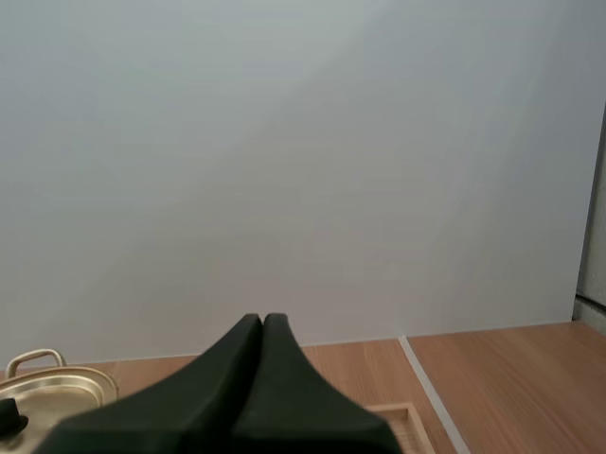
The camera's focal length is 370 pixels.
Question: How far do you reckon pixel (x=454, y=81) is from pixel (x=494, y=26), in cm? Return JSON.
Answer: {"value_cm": 8.3}

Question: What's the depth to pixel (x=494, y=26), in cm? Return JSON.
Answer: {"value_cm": 47.6}

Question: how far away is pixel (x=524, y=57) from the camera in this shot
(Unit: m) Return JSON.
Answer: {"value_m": 0.493}

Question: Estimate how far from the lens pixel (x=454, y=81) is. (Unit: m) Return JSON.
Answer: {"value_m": 0.492}

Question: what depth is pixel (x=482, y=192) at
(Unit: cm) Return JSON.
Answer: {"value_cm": 54.4}

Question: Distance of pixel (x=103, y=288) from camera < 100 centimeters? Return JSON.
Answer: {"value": true}

